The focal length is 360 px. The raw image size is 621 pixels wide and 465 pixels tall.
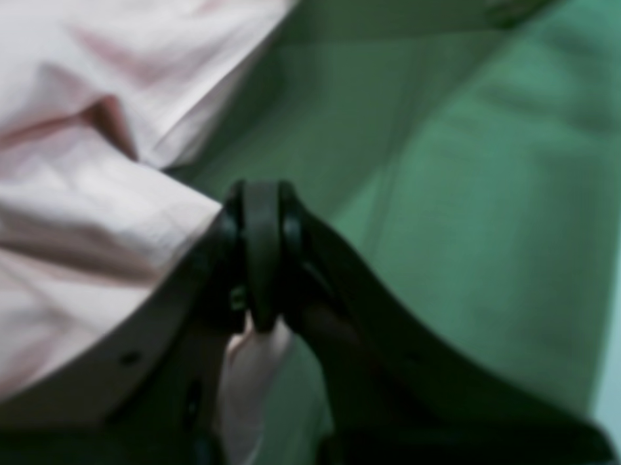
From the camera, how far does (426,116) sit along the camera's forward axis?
240mm

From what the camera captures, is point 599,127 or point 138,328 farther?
point 599,127

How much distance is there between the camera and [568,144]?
0.852 ft

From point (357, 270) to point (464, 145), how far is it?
19.7 centimetres

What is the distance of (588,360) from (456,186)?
5.42 inches

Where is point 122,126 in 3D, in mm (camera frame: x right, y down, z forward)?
(-92, -52, 167)

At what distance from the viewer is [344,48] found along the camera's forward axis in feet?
0.744

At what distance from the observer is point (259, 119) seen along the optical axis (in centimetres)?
20.8

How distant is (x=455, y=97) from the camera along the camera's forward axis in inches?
9.73

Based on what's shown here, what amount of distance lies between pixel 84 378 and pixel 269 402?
0.537 ft

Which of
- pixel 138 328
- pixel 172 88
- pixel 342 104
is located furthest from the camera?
pixel 342 104

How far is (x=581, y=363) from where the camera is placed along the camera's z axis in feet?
0.797

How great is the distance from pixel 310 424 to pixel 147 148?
0.172 m

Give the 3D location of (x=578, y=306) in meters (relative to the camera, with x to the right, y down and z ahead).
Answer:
(0.170, 0.048, 0.247)

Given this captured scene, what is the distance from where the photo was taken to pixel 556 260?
248 millimetres

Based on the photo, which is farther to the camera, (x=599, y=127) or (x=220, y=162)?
(x=599, y=127)

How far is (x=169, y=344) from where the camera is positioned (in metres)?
0.059
